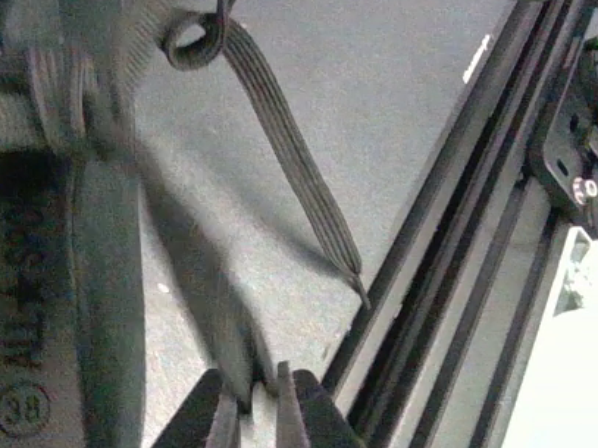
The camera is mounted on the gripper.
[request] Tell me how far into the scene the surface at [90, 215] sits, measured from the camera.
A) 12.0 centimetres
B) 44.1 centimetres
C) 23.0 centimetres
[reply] A)
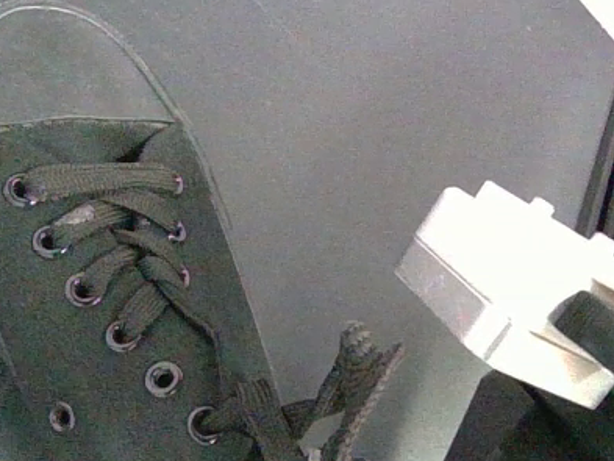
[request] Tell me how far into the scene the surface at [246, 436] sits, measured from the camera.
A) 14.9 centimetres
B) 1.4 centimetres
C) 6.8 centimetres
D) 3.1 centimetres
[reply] A)
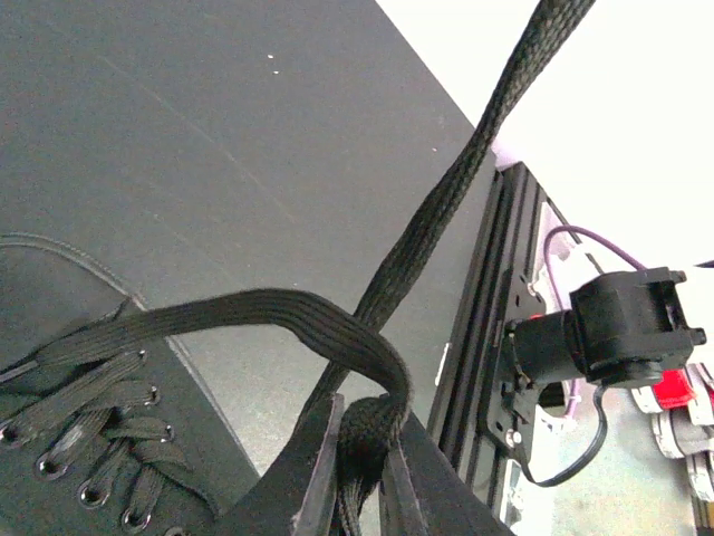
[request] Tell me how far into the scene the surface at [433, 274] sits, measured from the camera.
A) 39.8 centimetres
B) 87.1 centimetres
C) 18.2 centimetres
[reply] A)
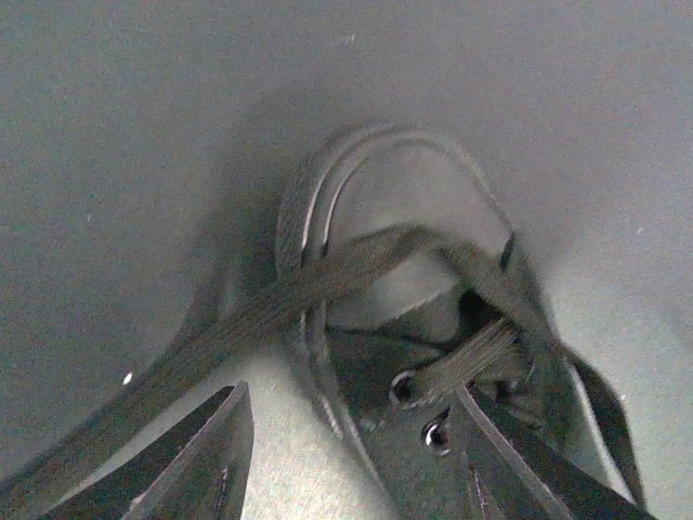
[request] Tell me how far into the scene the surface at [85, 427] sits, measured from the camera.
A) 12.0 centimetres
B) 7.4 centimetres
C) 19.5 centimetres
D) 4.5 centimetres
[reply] A)
